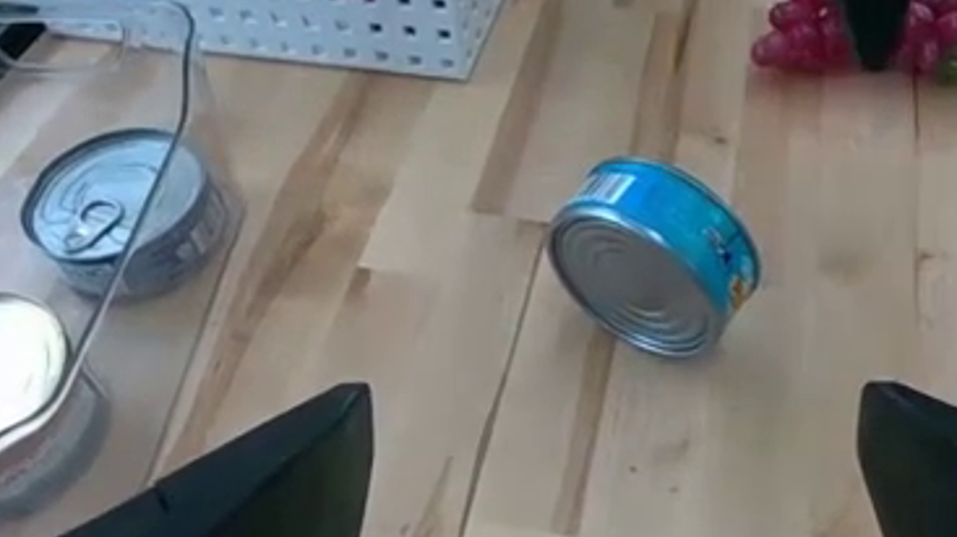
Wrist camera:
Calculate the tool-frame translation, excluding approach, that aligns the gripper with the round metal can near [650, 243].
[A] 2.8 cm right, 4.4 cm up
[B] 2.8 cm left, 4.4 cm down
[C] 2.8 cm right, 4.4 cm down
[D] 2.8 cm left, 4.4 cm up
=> [C]
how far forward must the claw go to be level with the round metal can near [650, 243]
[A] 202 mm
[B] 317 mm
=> [A]
